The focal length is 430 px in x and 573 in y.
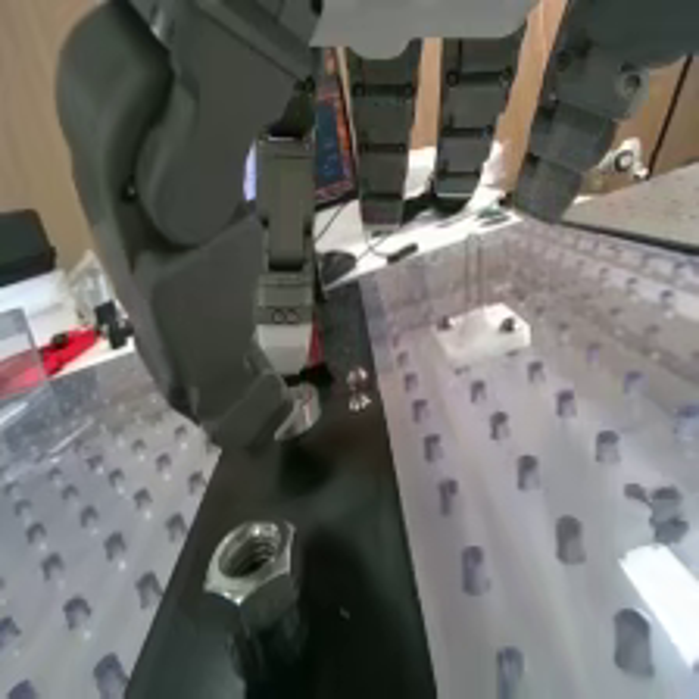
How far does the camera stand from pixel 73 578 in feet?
0.484

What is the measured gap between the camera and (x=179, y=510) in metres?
0.164

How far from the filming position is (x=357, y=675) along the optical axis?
83 mm

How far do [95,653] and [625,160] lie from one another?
278.6 centimetres

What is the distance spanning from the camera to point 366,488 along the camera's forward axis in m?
0.129

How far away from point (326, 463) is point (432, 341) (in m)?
0.101

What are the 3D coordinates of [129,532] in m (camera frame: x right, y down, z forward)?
(-0.085, 0.053, 0.161)

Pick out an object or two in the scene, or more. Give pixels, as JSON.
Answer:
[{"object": "hex nut", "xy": [251, 560]}, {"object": "bearing", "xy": [301, 410]}]

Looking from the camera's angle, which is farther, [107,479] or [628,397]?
[107,479]

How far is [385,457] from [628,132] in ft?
9.978

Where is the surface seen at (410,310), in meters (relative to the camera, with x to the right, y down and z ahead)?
(0.037, -0.019, 0.283)

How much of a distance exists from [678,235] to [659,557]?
0.746 ft

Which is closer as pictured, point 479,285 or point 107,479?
point 107,479

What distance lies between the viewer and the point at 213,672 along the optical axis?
92 millimetres

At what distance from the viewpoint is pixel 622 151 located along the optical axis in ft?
7.536

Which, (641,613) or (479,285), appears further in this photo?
(479,285)

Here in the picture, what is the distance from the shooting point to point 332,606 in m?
0.098

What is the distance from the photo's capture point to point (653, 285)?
0.207m
